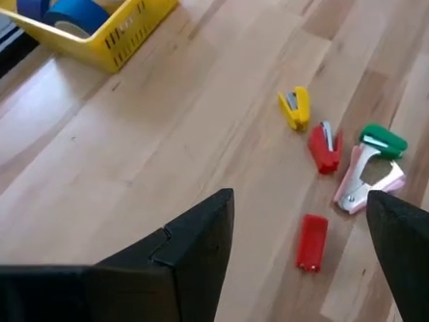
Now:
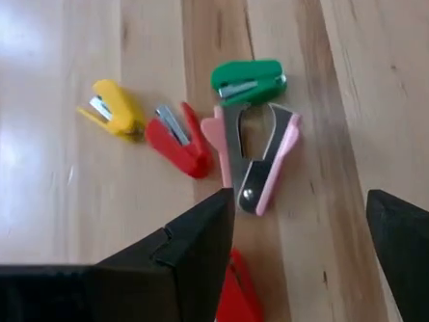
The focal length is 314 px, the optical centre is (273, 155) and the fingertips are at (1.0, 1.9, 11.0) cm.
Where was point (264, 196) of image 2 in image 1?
[359, 204]
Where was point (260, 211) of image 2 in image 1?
[352, 212]
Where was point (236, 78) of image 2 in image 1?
[378, 136]
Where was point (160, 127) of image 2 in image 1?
[321, 132]
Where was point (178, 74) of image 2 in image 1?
[340, 111]
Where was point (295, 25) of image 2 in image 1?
[422, 129]
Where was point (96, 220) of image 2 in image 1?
[247, 157]
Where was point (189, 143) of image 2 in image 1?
[333, 151]
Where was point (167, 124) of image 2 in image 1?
[325, 133]
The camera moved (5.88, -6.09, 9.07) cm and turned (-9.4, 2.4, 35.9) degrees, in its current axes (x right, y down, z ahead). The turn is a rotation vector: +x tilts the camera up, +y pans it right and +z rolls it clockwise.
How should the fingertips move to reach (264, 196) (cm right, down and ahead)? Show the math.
In image 1: (359, 204)
Lens distortion: small
With the camera's turn undone = (359, 204) rotated by (9.4, -2.4, -35.9) degrees = (343, 100)
Shift in y = 100 - 196 = -96 px
Pixels from centre = 100 - 155 = -55 px
Depth = (focal length * move down - pixels from centre * move ahead) / shift = (314 * (-6.09) - (-55) * 9.07) / (-96) = (-1912.26 - (-498.85)) / (-96) = -1413.41 / (-96) = 14.7 cm
Right of the camera = (x - centre x) * depth / focal length = (264 - 273) * 14.7 / 314 = -0.4 cm
Down from the camera = (y - centre y) * depth / focal length = (196 - 155) * 14.7 / 314 = 1.9 cm
Offset = (right, down, depth) - fingertips = (-0.4, 1.9, 14.7) - (1.0, 1.9, 11.0) = (-1.4, 0.0, 3.7) cm
If I closed now, would that point be between the fingertips? no
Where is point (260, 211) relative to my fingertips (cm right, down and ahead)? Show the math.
In image 1: (352, 212)
Lens distortion: small
With the camera's turn undone = (352, 212) rotated by (9.4, -2.4, -35.9) degrees = (341, 111)
Shift in y = 111 - 211 = -100 px
Pixels from centre = 111 - 155 = -44 px
Depth = (focal length * move down - pixels from centre * move ahead) / shift = (314 * (-6.09) - (-44) * 9.07) / (-100) = (-1912.26 - (-399.08)) / (-100) = -1513.18 / (-100) = 15.1 cm
Right of the camera = (x - centre x) * depth / focal length = (260 - 273) * 15.1 / 314 = -0.6 cm
Down from the camera = (y - centre y) * depth / focal length = (211 - 155) * 15.1 / 314 = 2.7 cm
Offset = (right, down, depth) - fingertips = (-0.6, 2.7, 15.1) - (1.0, 1.9, 11.0) = (-1.6, 0.8, 4.1) cm
If I closed now, would that point be between the fingertips? no
